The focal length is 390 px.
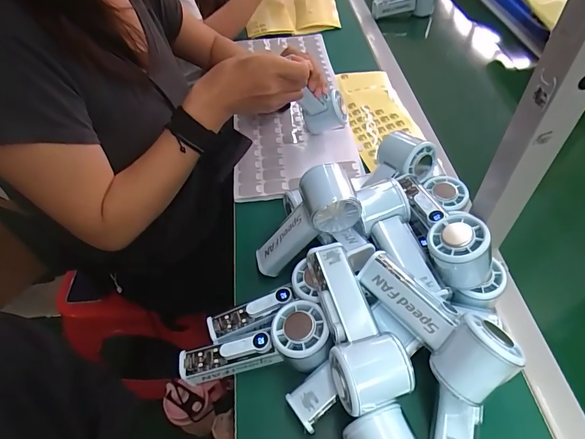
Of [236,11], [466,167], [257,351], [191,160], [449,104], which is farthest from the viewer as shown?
[466,167]

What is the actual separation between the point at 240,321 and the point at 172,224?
0.852 ft

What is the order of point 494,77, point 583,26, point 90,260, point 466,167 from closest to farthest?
point 583,26, point 90,260, point 494,77, point 466,167

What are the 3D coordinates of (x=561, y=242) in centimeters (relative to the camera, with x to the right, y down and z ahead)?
(72.6, 6.2, 101.8)

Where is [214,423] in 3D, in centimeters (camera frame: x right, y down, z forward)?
(-20.6, 54.1, 104.4)

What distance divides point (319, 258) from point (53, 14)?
0.348 m

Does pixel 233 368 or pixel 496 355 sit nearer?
pixel 496 355

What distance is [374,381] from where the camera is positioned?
0.324 metres

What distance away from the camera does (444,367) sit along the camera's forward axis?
32.8 centimetres

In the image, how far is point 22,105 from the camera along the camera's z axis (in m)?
0.424

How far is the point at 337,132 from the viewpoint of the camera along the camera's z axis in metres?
0.653

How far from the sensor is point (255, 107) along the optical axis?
0.486 m

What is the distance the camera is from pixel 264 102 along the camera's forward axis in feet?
1.562

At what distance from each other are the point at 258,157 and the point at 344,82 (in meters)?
0.282

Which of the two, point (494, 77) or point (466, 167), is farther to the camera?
point (466, 167)

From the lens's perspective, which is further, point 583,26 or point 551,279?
point 551,279

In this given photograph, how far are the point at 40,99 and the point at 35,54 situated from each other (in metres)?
0.047

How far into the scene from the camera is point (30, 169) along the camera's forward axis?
0.447 metres

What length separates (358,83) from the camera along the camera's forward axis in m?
0.755

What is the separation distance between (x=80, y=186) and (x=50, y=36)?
161 millimetres

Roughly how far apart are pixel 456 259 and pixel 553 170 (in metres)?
0.684

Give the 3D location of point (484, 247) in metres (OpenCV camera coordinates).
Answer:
(0.179, 0.026, 0.355)

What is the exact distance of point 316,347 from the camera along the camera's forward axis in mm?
368
